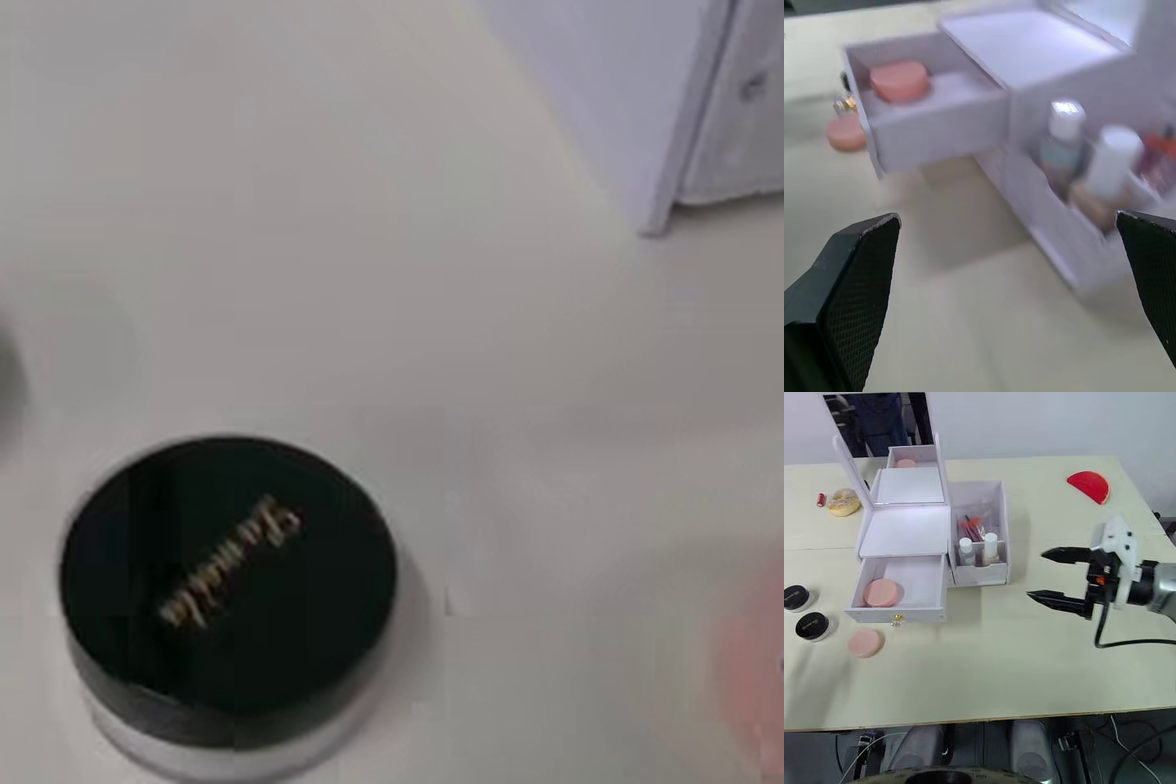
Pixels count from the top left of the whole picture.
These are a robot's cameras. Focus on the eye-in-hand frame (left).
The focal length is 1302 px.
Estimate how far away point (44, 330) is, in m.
0.278
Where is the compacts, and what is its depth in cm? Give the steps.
Location: (229, 594)
Edge pixels: (60, 593), (396, 593)
Apparent span = 396 - 60 = 336 px
Physical span ≈ 5.4 cm
Distance = focal length · physical span / apparent span = 1302 · 5.4 / 336 = 20.9 cm
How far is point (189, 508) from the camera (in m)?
0.218
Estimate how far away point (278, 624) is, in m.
0.207
